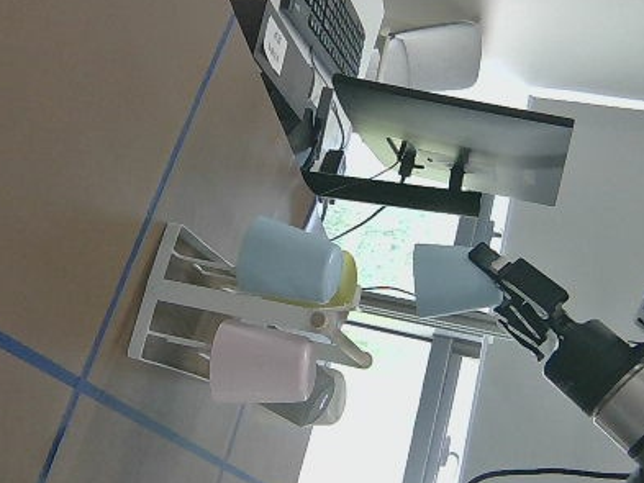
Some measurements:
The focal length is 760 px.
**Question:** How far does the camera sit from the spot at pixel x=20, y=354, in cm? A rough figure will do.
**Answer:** Approximately 54 cm

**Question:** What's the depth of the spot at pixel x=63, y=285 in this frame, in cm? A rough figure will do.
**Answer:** Approximately 57 cm

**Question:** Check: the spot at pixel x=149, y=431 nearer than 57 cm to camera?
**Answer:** No

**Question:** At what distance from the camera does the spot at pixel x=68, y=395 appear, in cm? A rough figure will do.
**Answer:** Approximately 61 cm

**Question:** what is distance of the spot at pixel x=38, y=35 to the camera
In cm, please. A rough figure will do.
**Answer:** Approximately 50 cm

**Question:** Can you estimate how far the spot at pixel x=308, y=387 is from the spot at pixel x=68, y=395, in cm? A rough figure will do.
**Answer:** Approximately 20 cm

